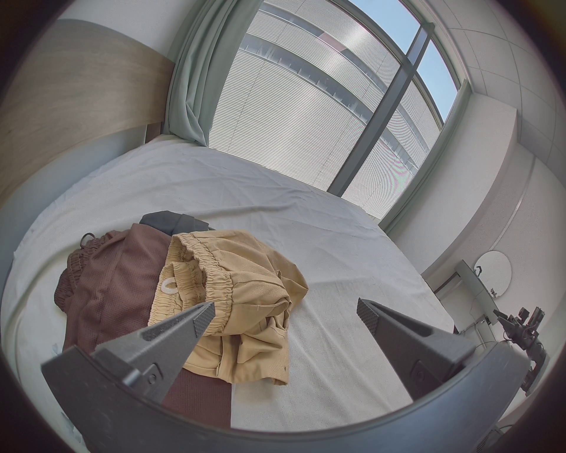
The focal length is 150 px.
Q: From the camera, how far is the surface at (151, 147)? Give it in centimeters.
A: 54.6 cm.
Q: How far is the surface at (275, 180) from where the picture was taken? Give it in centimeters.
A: Around 95.2 cm.
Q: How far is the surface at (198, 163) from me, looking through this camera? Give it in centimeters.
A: It's 63.9 cm away.
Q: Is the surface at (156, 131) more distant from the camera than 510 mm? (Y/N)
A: Y
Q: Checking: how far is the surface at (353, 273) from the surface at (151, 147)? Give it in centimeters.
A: I get 106.2 cm.
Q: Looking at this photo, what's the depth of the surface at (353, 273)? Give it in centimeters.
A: 51.3 cm from the camera.
